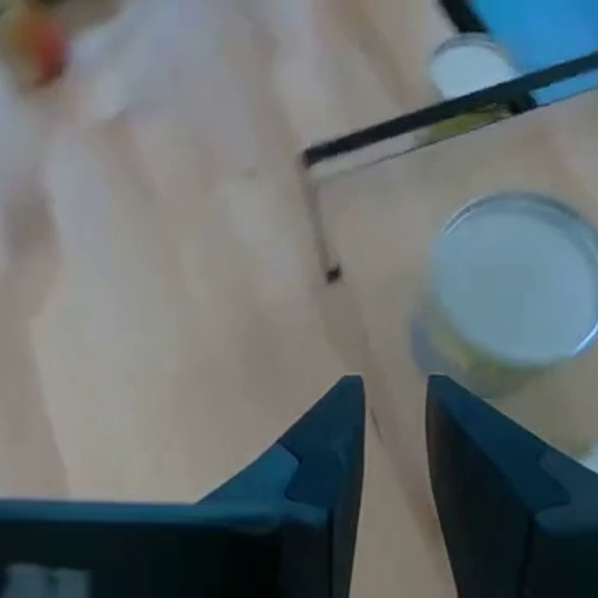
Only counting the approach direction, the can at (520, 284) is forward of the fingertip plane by 9.5 cm.
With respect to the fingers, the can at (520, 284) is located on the right.
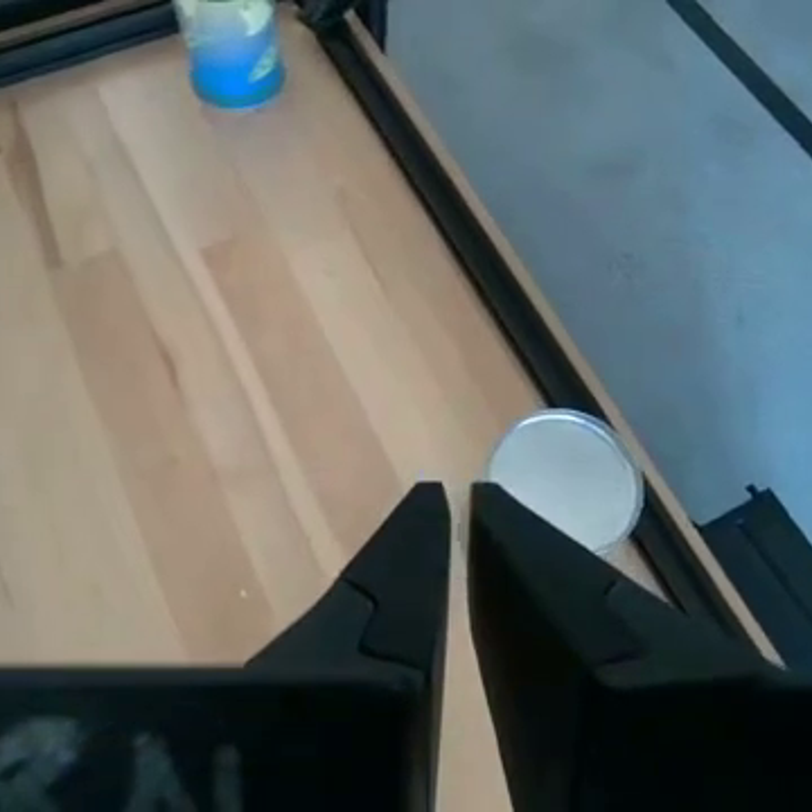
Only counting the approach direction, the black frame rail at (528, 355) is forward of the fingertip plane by 32.6 cm.
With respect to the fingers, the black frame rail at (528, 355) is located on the right.
